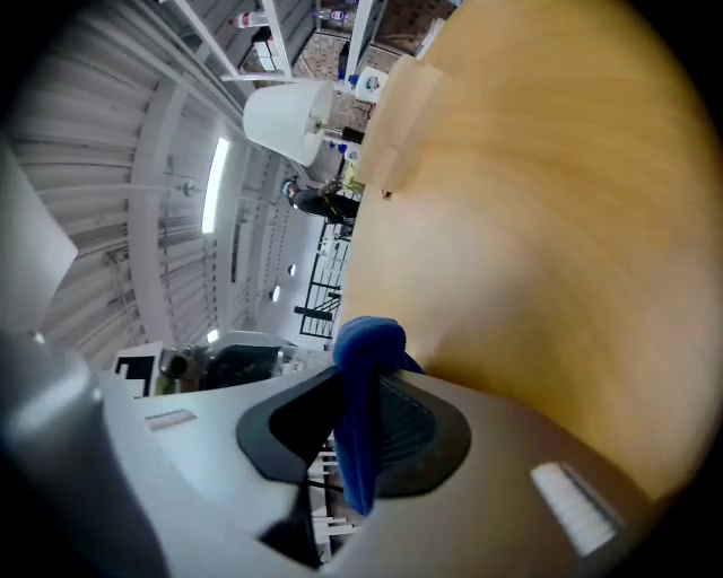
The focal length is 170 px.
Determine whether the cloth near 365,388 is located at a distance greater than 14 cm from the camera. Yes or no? no
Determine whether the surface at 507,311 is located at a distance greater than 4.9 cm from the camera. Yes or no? yes
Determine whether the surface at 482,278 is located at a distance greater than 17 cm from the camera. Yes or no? no
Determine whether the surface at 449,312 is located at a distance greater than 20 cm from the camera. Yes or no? no
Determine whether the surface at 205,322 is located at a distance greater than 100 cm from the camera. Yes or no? yes
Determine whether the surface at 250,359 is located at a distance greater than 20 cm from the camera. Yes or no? no
